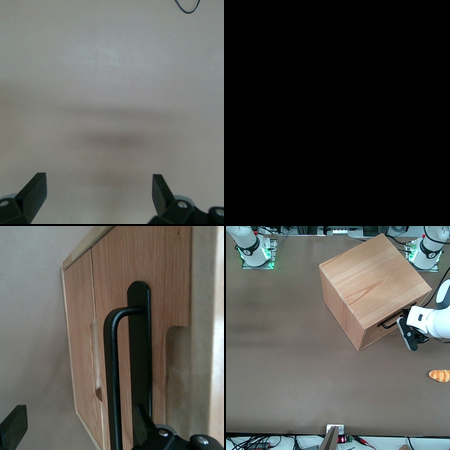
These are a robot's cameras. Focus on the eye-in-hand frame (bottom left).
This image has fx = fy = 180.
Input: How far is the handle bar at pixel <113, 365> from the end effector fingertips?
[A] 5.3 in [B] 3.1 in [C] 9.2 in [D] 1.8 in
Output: [D] 1.8 in
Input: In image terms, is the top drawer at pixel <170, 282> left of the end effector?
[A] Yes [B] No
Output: [B] No
